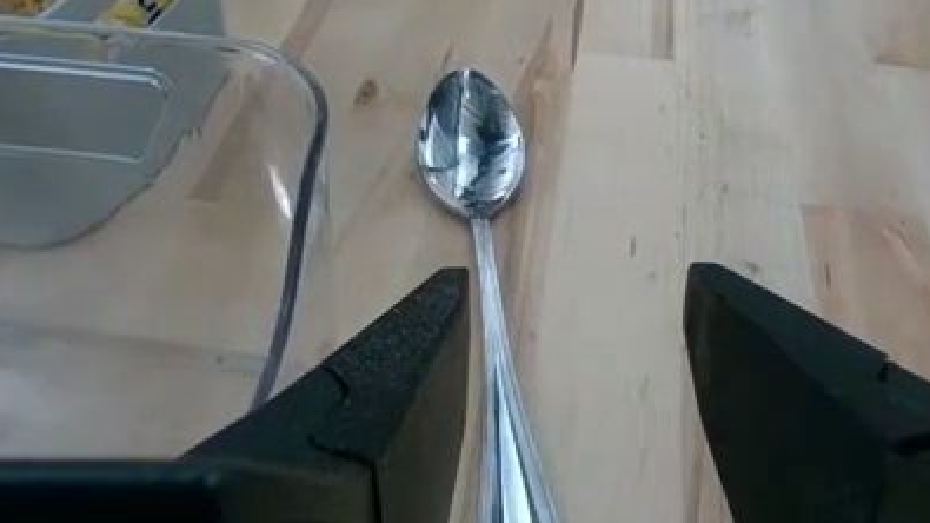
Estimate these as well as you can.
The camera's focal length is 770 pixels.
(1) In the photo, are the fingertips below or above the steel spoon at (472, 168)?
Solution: In the photo, the fingertips are below the steel spoon at (472, 168).
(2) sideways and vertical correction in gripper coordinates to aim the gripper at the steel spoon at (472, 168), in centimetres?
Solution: Go 2.4 cm left and 3.7 cm down.
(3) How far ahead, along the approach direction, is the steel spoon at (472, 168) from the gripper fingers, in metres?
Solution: 0.153 m more.
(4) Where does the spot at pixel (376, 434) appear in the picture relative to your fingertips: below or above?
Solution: In the picture, the spot at pixel (376, 434) is below the fingertips.
